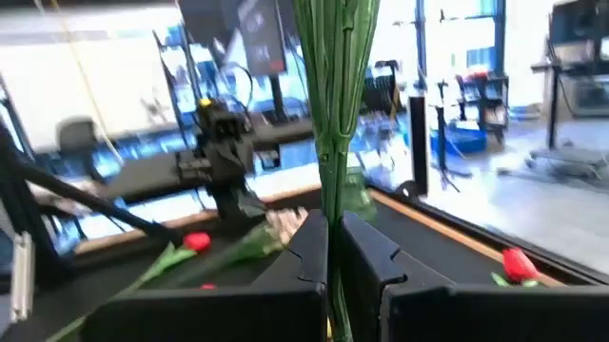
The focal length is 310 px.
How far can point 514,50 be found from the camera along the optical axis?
435.0 cm

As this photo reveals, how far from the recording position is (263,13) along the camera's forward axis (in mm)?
1133

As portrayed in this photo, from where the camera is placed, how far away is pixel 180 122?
3077 mm

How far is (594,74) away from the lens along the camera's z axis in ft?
9.303

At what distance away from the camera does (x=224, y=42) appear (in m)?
3.101

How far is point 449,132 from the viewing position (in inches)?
158.91

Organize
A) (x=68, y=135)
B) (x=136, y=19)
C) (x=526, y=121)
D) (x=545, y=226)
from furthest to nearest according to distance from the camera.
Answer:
(x=526, y=121)
(x=136, y=19)
(x=68, y=135)
(x=545, y=226)

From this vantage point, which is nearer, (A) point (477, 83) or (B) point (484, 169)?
(B) point (484, 169)

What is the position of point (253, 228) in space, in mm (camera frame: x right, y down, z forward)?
(-130, 129, 708)

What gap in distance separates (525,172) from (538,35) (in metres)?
2.181

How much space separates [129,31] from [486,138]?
4.400m

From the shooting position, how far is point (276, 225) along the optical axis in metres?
0.642

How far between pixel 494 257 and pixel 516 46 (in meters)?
5.009

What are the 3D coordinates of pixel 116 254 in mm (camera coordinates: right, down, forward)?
(-412, 174, 652)

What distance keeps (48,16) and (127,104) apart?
878 millimetres

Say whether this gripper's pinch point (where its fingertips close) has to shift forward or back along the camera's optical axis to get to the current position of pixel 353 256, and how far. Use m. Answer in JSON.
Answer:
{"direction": "back", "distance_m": 0.029}

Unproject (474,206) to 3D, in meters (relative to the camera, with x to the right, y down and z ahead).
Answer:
(1.432, 0.304, 2.703)

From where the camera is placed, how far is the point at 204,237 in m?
0.658

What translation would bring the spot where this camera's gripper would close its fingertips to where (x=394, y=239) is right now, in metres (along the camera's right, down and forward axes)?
(0.149, 0.111, 0.482)

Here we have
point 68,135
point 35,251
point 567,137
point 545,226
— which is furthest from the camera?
point 567,137

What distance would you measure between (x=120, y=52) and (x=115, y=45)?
7.0 cm

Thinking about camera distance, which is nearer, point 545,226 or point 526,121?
point 545,226

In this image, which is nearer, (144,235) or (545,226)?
(144,235)

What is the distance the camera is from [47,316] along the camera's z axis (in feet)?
1.653

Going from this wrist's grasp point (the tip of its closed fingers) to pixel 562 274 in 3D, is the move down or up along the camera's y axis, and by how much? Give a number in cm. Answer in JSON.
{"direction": "down", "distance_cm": 12.3}

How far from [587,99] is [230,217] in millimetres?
4804

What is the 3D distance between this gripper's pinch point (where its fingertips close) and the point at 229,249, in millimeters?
531
